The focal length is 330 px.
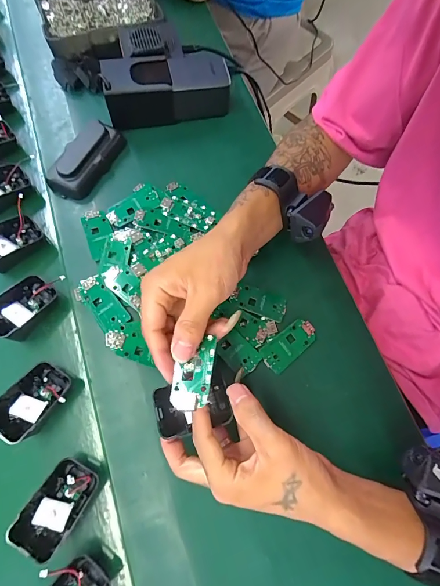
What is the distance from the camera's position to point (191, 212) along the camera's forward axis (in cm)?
39.2

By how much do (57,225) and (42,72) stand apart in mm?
257

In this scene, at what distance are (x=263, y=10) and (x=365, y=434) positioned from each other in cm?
73.5

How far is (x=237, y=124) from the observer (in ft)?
1.47

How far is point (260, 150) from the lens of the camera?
42.4 centimetres

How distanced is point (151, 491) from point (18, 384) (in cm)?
16.1

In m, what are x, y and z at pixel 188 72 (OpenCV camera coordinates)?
(-0.038, -0.273, 0.404)

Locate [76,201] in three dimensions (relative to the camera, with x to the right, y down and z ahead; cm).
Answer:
(-17.5, -11.1, 40.3)

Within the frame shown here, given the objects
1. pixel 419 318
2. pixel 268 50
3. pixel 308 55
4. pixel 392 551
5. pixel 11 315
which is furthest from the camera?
pixel 308 55

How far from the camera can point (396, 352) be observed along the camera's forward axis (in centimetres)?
41.1

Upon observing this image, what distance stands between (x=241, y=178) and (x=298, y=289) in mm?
161

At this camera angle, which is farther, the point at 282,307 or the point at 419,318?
the point at 419,318

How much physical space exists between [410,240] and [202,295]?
0.28 m

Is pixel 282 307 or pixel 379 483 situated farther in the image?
pixel 282 307

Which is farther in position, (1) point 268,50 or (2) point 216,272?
(1) point 268,50

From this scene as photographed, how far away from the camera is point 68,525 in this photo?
0.953ft

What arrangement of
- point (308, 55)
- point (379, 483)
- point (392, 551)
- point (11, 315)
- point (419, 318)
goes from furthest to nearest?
point (308, 55) > point (419, 318) > point (11, 315) > point (379, 483) > point (392, 551)

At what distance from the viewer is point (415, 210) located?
0.36 m

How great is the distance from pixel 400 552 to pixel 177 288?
25.4cm

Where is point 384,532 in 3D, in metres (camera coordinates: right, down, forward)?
(0.120, 0.175, 0.244)

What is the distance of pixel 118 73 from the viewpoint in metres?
0.39

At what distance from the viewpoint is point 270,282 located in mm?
370

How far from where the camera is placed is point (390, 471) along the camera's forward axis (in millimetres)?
296
